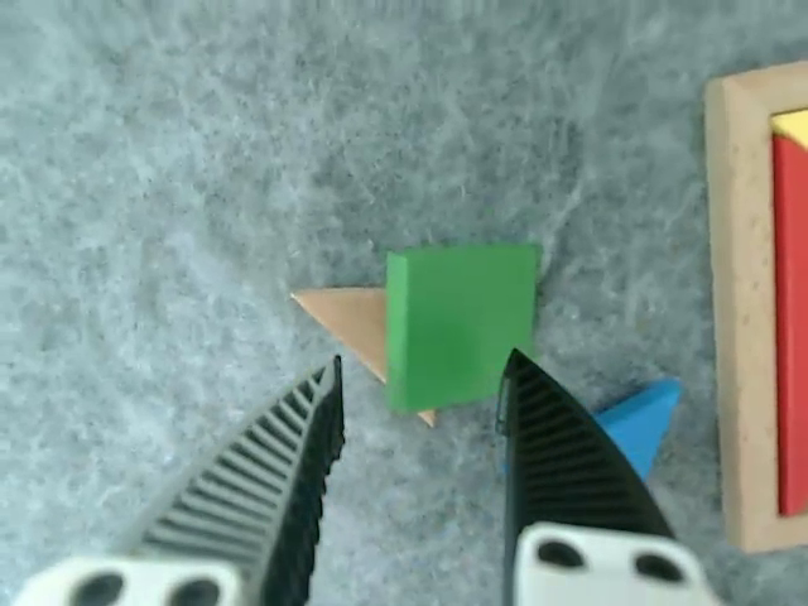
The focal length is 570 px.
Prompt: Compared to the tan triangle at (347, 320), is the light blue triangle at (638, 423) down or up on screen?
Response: down

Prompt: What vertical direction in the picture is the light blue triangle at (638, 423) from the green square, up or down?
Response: down

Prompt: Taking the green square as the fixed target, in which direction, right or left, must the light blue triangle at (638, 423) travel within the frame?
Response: left

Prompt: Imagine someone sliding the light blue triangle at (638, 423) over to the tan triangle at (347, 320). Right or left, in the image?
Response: left

